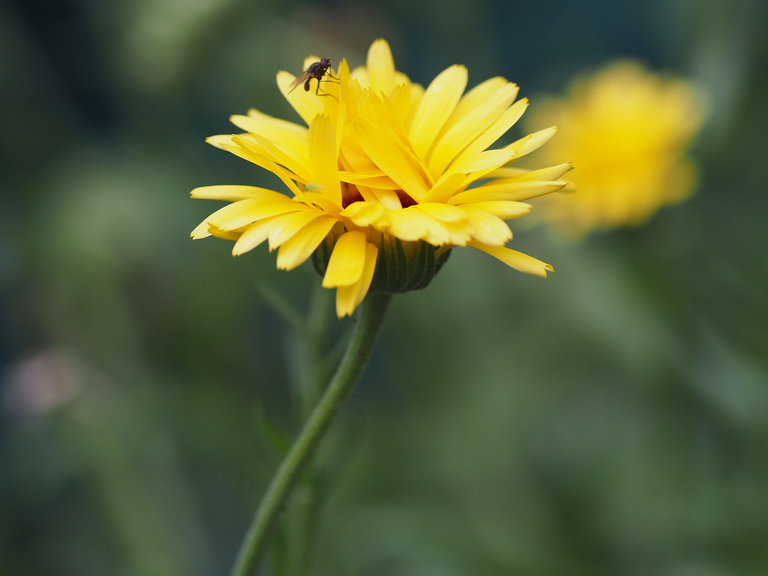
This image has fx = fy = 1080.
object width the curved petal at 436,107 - 0.005 metres
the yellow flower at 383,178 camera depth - 0.144 metres
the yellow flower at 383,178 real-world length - 0.049 metres
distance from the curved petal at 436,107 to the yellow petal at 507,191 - 0.023 metres
